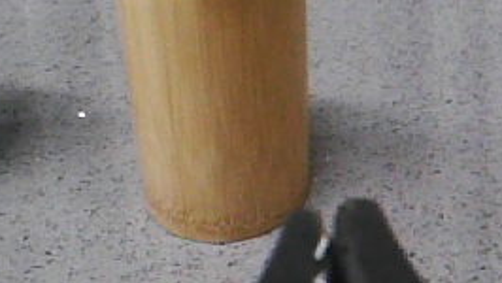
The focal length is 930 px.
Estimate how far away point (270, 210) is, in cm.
41.8
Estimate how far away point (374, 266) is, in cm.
9.5
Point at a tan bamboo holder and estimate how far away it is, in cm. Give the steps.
Pixel: (242, 189)
Opposite edges: (131, 79), (307, 75)
Apparent span = √((307 − 131)² + (79 − 75)²) = 176 px
Real span ≈ 7.4 cm
Distance from the camera = focal length × real span / apparent span = 930 × 7.4 / 176 = 39.1 cm
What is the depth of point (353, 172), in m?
0.46
